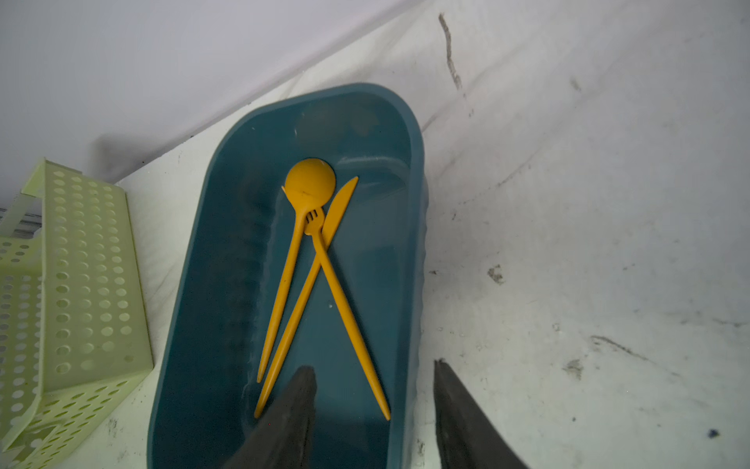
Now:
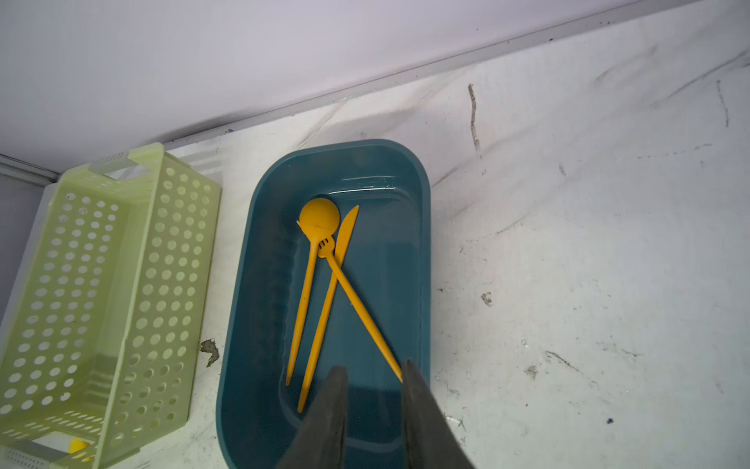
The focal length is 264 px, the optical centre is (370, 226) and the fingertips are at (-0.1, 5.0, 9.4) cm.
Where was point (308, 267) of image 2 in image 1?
[292, 244]
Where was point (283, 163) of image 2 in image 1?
[243, 124]
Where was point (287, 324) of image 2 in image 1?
[257, 324]
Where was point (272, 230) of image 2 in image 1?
[237, 208]
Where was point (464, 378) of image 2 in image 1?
[478, 389]
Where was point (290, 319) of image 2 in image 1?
[262, 317]
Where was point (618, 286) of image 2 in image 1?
[688, 225]
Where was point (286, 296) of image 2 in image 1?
[257, 292]
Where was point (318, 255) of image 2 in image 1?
[304, 230]
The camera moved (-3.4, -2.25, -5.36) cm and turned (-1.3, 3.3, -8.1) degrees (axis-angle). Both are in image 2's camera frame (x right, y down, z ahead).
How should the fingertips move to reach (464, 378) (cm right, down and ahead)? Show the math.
In image 1: (478, 389)
Lens distortion: small
With the camera's turn undone = (478, 389) rotated by (1.3, -3.3, 8.1) degrees = (437, 390)
Parallax in x = 437 - 464 = -27 px
Pixels from centre = 437 - 370 = 67 px
Depth = (focal length × move right - pixels from centre × move ahead) / parallax = (264 × (-3.4) - 67 × (-5.36)) / (-27) = (-897.6 - (-359.12)) / (-27) = -538.48 / (-27) = 19.9 cm
Right of the camera ≈ 7.1 cm
Down from the camera ≈ 10.7 cm
From the fingertips = (right, down, depth) - fingertips = (7.1, 10.7, 19.9) - (-0.1, 5.0, 9.4) = (7.2, 5.7, 10.5) cm
If I closed now, would that point be between the fingertips? no
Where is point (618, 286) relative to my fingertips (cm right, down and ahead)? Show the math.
In image 1: (688, 225)
Lens distortion: small
With the camera's turn undone = (688, 225) rotated by (1.3, -3.3, 8.1) degrees = (650, 260)
Parallax in x = 650 - 618 = 32 px
Pixels from centre = 650 - 370 = 280 px
Depth = (focal length × move right - pixels from centre × move ahead) / parallax = (264 × (-3.4) - 280 × (-5.36)) / 32 = (-897.6 - (-1500.8)) / 32 = 603.2 / 32 = 18.9 cm
Right of the camera ≈ 17.9 cm
Down from the camera ≈ 4.0 cm
From the fingertips = (right, down, depth) - fingertips = (17.9, 4.0, 18.9) - (-0.1, 5.0, 9.4) = (18.0, -1.0, 9.5) cm
If I closed now, would that point be between the fingertips? no
